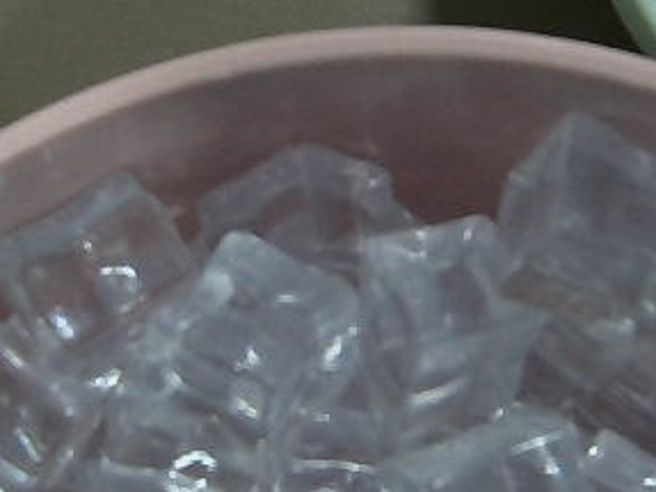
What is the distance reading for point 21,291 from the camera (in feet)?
0.55

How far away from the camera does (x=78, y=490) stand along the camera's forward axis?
0.544ft

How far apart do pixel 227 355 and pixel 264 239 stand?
20mm

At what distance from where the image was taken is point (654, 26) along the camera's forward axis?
0.547ft

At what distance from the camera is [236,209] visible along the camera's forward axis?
0.563 ft

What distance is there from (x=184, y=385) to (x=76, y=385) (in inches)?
0.72

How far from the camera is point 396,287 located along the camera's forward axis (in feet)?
0.53

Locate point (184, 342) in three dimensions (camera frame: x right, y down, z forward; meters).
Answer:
(-0.022, 0.015, 0.162)

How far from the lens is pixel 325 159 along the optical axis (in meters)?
0.17

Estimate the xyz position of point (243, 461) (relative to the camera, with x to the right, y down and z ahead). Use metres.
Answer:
(-0.013, 0.032, 0.160)

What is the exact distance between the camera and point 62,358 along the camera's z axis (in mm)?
167

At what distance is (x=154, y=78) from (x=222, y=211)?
2.5 cm

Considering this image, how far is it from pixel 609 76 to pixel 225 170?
0.06 metres

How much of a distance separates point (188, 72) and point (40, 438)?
6.2cm

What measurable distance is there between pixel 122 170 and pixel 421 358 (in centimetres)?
5.6

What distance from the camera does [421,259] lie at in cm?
16.1

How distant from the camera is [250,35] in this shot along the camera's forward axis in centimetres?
22.1

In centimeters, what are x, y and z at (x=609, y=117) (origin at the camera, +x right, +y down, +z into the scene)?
(4.2, -1.9, 15.7)
